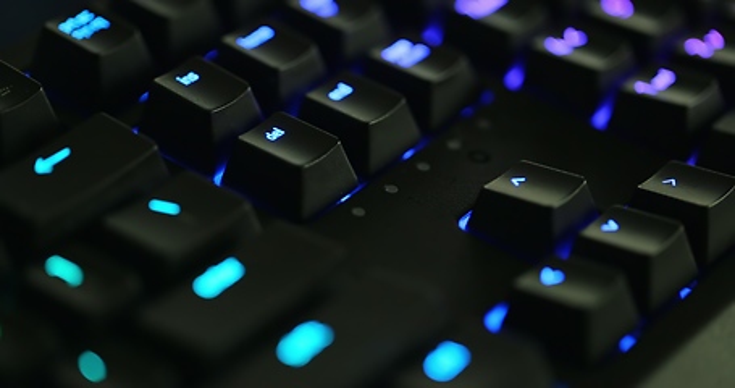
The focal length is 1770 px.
Estimate how far the small square key at pixel x=289, y=167 lies from the spot at x=611, y=36 in the physical scene.
2.6 in
Work out how far the small square key at pixel x=289, y=167 is from the camera's viewpoint.
9.9 in
Checking: how far is the spot at x=443, y=225 from my camera right now?
10.1 in
Depth estimate for the spot at x=280, y=194, please.
9.9 in
Measure how far the spot at x=443, y=225 and the spot at x=491, y=123 are from each other.
1.1 in
What's the camera's distance to the spot at x=491, y=123?
11.0 in
